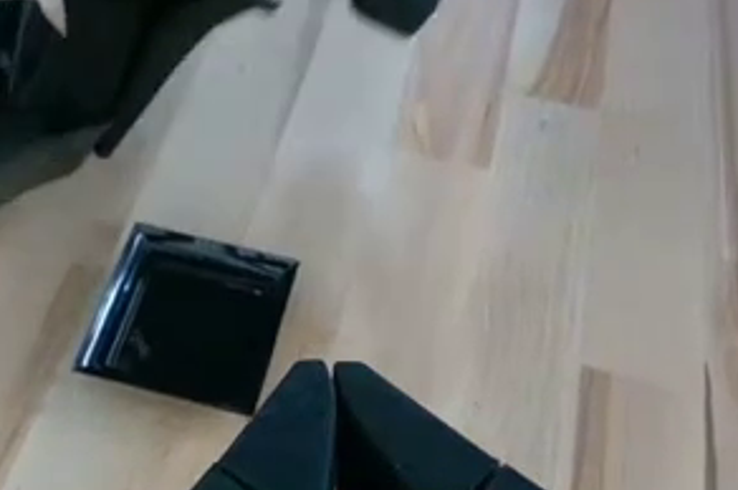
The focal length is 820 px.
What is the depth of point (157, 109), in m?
0.353
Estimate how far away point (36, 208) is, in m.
0.322
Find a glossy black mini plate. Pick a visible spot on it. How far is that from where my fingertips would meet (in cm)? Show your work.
Where the fingertips would meet: at (350, 405), depth ≈ 10.9 cm
Glossy black mini plate: at (183, 332), depth ≈ 28.3 cm
Ahead = object depth - fingertip depth = 28.3 - 10.9 = 17.4 cm
Right of the fingertips ≈ -4.1 cm
Down from the fingertips ≈ 0.4 cm
Straight-line distance = sqrt(ahead^2 + right^2 + down^2) = sqrt(17.4^2 + (-4.1)^2 + 0.4^2) = 17.9 cm
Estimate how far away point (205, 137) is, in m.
0.345
